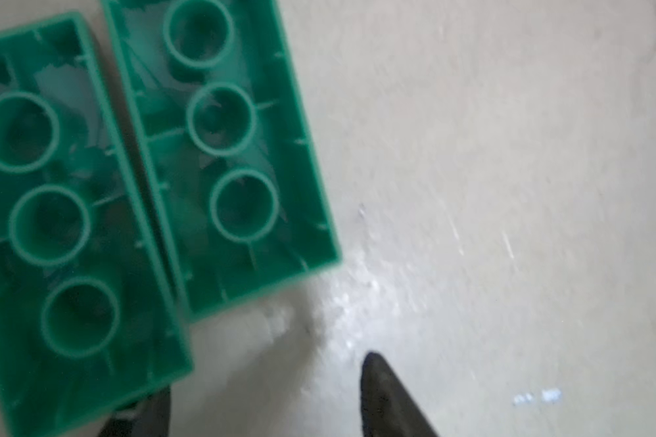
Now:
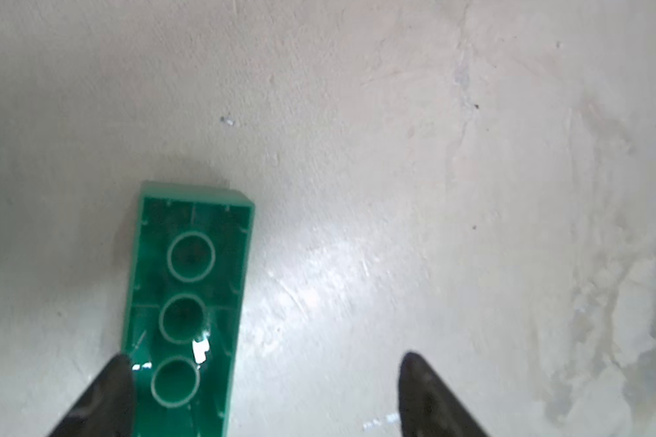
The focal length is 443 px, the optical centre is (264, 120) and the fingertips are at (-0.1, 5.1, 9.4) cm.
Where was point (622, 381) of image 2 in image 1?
out of view
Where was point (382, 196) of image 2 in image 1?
[558, 106]
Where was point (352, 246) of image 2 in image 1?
[520, 161]
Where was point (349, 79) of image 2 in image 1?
out of view
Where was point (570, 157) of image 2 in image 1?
out of view
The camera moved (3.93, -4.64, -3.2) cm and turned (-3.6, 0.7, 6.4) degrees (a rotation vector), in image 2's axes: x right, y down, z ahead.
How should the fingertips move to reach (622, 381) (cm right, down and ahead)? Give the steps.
In image 1: out of view, so can't triangulate
Depth ≈ 18.7 cm
Right of the camera ≈ 15.2 cm
Down from the camera ≈ 10.4 cm
From the fingertips = (right, down, depth) − fingertips = (15.2, 10.4, 18.7) − (-0.1, 5.1, 9.4) = (15.3, 5.3, 9.3) cm
Between the fingers? no
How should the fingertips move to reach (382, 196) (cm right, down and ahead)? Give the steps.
In image 1: (558, 106)
Lens distortion: small
With the camera's turn undone = (558, 106) rotated by (3.6, -0.7, -6.4) degrees = (547, 46)
Parallax in x = 547 − 382 = 165 px
Pixels from centre = 547 − 264 = 283 px
Depth = (focal length × move right − pixels from centre × move ahead) ÷ parallax = (443 × 3.93 − 283 × (-3.2)) ÷ 165 = (1740.99 − (-905.6)) ÷ 165 = 2646.59 ÷ 165 = 16.0 cm
Right of the camera ≈ 4.3 cm
Down from the camera ≈ 2.6 cm
From the fingertips = (right, down, depth) − fingertips = (4.3, 2.6, 16.0) − (-0.1, 5.1, 9.4) = (4.4, -2.5, 6.6) cm
Between the fingers? no
